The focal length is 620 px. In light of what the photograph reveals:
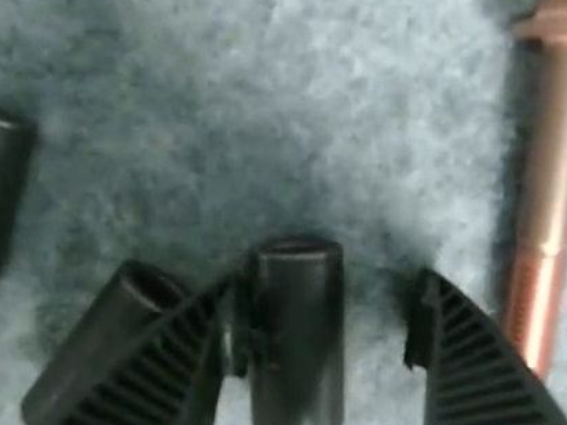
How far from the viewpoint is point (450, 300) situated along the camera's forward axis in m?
0.108

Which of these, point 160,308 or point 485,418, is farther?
point 160,308

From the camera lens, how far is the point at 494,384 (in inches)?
3.60

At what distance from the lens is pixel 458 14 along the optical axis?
0.355ft

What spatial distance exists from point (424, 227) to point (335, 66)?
34mm

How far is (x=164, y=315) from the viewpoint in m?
0.105

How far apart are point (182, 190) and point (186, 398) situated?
0.040 metres

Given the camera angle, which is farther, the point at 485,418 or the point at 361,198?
the point at 361,198

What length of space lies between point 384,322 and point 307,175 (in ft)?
0.102

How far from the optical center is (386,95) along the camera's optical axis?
11.1 centimetres

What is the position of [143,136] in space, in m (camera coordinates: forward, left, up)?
(0.117, 0.026, 0.014)

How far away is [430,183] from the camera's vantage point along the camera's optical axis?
0.113 m

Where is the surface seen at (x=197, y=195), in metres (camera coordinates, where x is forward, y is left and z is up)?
(0.117, 0.016, 0.003)

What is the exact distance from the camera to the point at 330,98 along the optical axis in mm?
112

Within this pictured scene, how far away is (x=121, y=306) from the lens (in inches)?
4.27

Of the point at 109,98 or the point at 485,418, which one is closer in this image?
the point at 485,418

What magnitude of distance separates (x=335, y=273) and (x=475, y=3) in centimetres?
5.4

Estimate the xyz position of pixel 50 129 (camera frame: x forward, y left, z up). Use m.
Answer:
(0.118, 0.044, 0.016)

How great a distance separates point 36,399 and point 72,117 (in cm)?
5.2

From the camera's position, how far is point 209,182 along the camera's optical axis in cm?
11.7

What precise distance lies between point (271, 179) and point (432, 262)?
3.3 centimetres
